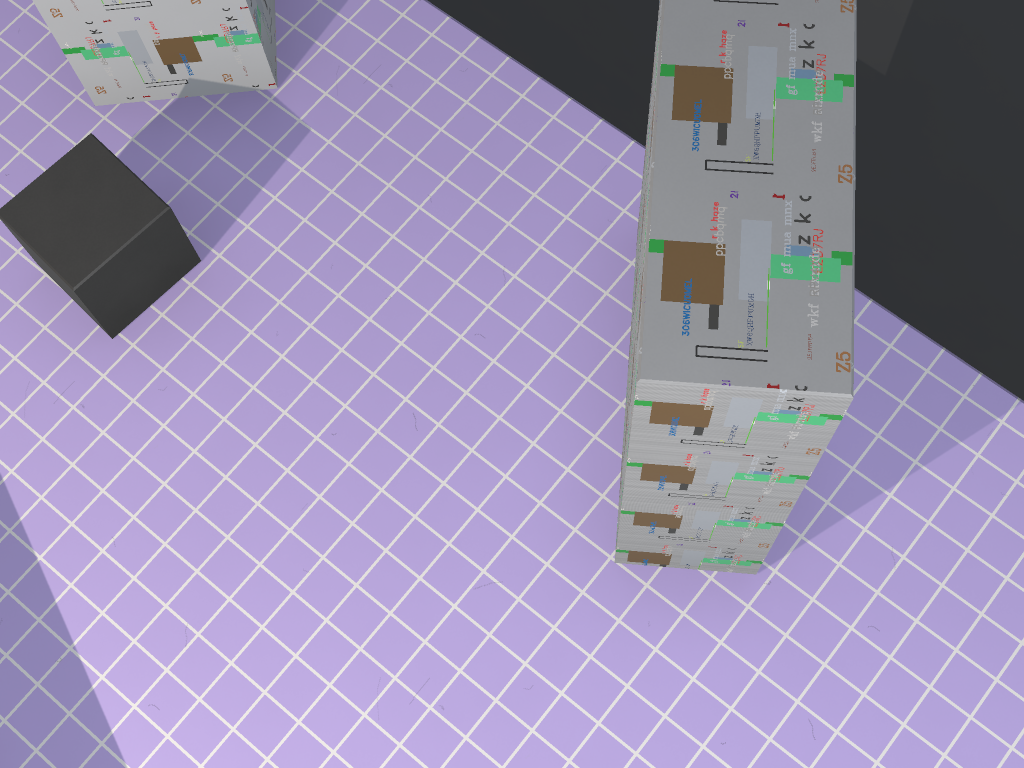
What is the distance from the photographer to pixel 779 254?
384 mm

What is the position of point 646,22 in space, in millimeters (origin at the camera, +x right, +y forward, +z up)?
(85, 872, 228)

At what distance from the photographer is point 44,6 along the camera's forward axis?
585mm

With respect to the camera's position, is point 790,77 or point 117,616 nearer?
point 790,77

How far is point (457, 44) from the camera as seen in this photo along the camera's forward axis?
66.2cm

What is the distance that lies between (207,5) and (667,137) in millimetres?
277

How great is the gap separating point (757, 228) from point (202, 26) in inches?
12.62

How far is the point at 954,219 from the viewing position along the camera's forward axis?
2.669 ft

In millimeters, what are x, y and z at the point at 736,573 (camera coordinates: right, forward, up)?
(92, 566, -77)

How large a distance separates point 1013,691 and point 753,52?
287 mm

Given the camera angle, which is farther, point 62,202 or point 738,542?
point 62,202

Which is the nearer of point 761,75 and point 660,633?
point 761,75

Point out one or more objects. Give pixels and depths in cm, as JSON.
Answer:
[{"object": "box", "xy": [739, 278], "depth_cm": 38.2}]

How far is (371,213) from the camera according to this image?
63.1cm

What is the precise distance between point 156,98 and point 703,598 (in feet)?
1.130

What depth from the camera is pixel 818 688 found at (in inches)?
21.59

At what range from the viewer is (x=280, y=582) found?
572 millimetres

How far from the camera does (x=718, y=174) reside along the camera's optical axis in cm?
39.4
